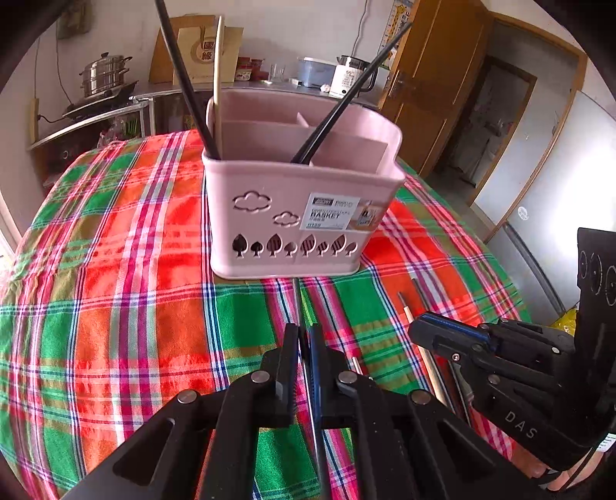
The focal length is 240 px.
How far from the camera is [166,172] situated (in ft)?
0.922

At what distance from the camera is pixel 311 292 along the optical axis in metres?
0.208

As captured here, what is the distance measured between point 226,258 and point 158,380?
11.3 cm

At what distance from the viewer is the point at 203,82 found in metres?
0.786

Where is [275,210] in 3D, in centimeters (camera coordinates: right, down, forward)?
(-2.1, -4.1, 15.9)

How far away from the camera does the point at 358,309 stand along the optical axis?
0.208 metres

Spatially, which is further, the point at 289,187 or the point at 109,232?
the point at 109,232

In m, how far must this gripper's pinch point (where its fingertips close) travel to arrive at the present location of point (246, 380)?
0.059

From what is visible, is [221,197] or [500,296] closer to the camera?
[221,197]

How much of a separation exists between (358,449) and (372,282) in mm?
191

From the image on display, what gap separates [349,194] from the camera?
159 mm

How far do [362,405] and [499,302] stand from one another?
0.334 m

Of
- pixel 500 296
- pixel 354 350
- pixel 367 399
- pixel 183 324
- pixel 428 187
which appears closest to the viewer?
pixel 367 399

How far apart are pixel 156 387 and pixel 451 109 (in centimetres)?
195.8

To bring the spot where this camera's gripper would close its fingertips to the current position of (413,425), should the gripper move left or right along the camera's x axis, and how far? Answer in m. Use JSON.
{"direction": "right", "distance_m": 0.034}

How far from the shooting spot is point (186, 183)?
0.270 m

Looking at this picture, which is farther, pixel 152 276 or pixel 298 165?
pixel 152 276

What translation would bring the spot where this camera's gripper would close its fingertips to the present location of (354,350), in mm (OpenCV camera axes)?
(41, 32, 52)

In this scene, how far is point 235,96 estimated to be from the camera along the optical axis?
155mm

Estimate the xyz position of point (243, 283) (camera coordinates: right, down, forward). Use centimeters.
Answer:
(-5.3, 1.2, 19.9)

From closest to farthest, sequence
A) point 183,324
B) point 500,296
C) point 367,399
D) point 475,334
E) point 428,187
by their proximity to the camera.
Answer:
1. point 367,399
2. point 475,334
3. point 183,324
4. point 500,296
5. point 428,187

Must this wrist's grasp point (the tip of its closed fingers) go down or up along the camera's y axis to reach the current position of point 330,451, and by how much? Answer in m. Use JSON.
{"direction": "down", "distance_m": 0.092}

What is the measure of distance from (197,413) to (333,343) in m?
0.135

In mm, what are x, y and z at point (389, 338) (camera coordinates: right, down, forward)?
(75, 62, 196)

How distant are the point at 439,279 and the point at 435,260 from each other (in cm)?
3.1

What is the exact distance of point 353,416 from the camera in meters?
0.065

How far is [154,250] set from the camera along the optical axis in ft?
0.640
